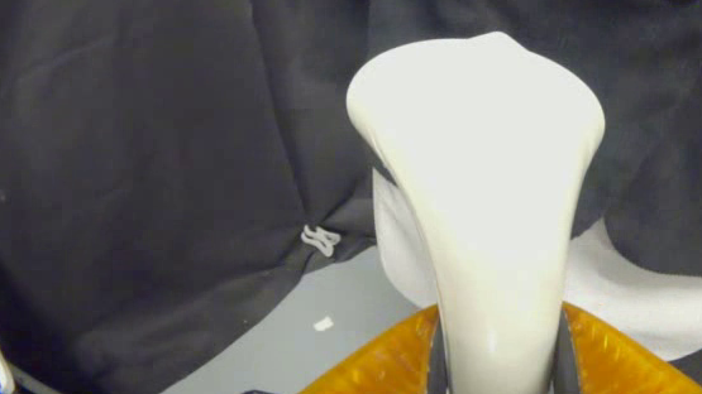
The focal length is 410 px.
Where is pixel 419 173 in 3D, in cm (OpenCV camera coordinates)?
(2.3, -0.9, 13.8)

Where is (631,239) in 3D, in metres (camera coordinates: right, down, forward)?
(0.145, 0.031, 0.179)

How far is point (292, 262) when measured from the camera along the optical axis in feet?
4.635

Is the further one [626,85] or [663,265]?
[663,265]

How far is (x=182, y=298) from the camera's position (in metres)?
1.156

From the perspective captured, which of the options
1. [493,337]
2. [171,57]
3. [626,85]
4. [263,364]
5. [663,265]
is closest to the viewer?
[493,337]

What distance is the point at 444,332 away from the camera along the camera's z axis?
0.410ft

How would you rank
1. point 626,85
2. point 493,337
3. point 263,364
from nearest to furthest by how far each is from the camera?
point 493,337
point 626,85
point 263,364

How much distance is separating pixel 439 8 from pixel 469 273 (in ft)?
0.469

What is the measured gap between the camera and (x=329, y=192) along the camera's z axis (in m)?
1.296

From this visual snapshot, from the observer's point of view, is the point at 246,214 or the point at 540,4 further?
the point at 246,214

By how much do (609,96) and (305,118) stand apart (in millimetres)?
959

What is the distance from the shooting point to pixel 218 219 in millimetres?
1118

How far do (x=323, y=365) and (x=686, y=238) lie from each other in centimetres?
112.4

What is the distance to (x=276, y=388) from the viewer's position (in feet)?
3.496

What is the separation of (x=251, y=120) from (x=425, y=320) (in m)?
0.935

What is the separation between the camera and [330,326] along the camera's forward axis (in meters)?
1.214

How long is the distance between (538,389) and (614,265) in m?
0.152

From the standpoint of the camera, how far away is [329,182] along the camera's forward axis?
127.1cm

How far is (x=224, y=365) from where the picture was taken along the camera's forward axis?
1.131 metres

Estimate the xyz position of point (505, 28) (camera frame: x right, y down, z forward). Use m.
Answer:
(0.067, -0.090, 0.163)

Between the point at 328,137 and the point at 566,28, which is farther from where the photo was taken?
the point at 328,137

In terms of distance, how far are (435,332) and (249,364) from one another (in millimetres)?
1208
